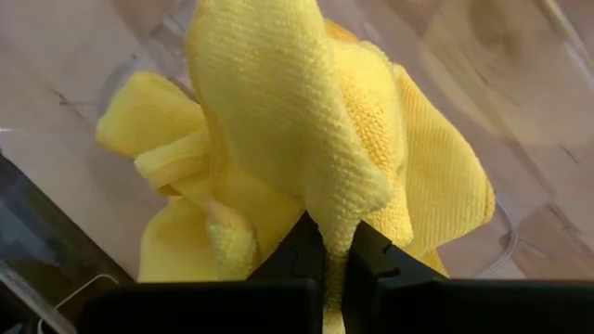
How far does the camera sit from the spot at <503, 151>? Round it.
17 centimeters
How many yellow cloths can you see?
There is one yellow cloth.
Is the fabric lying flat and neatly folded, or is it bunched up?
The fabric is bunched up and hanging in loose folds.
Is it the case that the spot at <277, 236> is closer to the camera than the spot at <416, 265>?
no
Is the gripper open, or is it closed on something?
Closed on a cloth
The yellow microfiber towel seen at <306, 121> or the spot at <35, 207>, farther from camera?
the spot at <35, 207>
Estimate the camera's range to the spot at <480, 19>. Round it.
16 centimeters
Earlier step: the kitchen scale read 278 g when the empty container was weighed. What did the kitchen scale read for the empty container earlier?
The scale read 278 g for the empty container.
